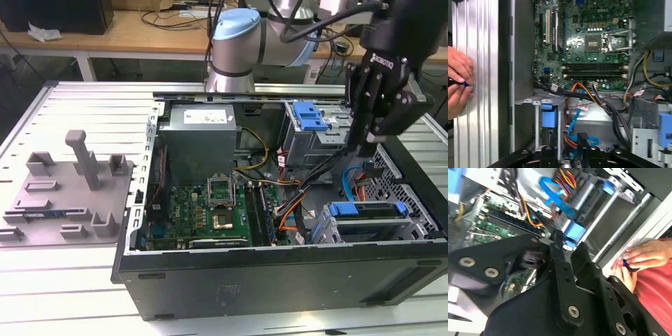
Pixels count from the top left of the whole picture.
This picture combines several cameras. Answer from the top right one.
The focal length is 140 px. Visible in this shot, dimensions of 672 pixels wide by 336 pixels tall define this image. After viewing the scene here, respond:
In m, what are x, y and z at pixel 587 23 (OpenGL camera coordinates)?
(0.073, 0.161, -0.356)

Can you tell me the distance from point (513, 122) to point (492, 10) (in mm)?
376

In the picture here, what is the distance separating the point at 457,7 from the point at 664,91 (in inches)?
25.37

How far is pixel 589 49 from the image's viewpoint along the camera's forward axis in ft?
1.166

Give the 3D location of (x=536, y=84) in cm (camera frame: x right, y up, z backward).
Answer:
(-5.5, 0.3, -34.2)

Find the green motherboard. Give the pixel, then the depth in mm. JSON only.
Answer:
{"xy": [587, 38], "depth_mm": 355}

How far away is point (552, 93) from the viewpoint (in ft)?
1.045

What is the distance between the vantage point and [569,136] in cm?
28.8

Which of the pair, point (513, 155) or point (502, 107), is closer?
point (513, 155)

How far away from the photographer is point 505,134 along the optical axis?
233mm

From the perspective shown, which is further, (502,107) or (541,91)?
(541,91)

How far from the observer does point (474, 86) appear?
44.5 centimetres

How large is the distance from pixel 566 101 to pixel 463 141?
394 millimetres

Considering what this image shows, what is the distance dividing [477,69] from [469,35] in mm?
115

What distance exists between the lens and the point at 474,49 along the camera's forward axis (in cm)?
44.2

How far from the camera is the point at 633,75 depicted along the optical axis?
335 mm

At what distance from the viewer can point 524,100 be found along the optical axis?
244 mm
